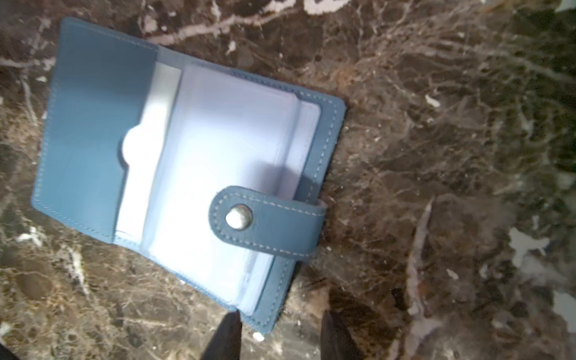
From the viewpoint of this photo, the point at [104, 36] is 0.137 m away.
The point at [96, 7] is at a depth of 0.160 m.
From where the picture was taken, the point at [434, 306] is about 0.111 m away.
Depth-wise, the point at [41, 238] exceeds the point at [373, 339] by 0.063 m.
